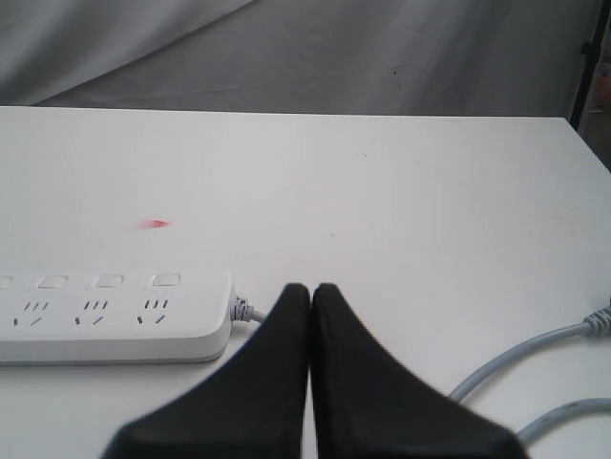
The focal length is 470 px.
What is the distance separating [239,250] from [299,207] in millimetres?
87

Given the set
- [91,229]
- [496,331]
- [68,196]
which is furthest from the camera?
[68,196]

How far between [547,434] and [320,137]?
428mm

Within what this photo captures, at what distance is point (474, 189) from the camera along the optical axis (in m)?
0.50

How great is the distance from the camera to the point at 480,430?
0.184ft

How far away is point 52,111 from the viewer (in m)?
0.71

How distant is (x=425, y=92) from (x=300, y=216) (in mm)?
821

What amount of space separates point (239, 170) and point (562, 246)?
0.34 m

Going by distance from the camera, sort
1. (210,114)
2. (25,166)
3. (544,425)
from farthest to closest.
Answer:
1. (210,114)
2. (25,166)
3. (544,425)

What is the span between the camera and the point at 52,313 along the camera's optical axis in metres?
0.32

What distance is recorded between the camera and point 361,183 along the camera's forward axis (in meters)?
0.52

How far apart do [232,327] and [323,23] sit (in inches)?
36.50

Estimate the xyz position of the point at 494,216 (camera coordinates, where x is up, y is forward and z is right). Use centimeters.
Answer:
(-0.6, 46.2, 18.5)

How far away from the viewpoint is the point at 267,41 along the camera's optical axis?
114.4cm

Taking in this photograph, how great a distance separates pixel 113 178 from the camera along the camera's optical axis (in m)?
0.54

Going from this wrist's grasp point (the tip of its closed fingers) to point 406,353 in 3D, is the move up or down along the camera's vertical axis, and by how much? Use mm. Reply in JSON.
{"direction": "down", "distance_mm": 66}

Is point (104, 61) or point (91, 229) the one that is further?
point (104, 61)

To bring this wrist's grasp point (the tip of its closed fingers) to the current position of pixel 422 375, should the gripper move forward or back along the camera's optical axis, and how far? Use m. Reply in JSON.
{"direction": "forward", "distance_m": 0.194}

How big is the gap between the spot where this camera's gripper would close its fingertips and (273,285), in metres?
0.27

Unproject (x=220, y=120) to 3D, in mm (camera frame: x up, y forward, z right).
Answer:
(128, 671, -120)

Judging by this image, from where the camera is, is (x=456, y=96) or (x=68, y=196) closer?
(x=68, y=196)

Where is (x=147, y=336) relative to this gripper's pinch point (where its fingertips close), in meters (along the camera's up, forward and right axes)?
(-0.048, 0.188, -0.103)

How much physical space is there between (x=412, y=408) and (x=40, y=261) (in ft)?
1.42

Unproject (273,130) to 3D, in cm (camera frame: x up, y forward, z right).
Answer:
(10.8, 64.0, -4.2)

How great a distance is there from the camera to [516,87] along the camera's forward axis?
1.14 meters

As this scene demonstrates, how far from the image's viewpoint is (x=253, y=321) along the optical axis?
355mm

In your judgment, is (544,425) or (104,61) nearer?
(544,425)
